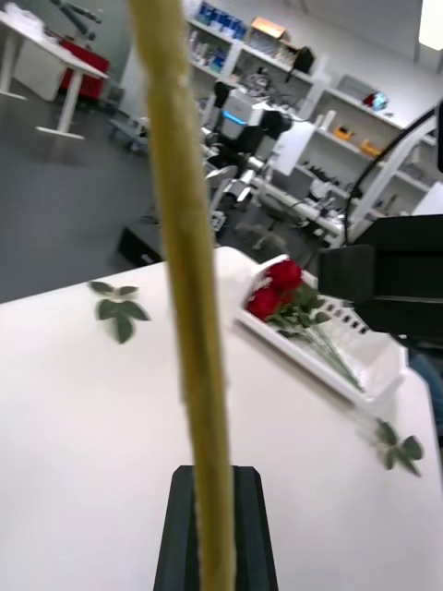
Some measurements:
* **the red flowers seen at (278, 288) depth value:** 2.7 ft.
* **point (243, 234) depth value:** 14.0 ft.
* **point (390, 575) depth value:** 1.5 ft.
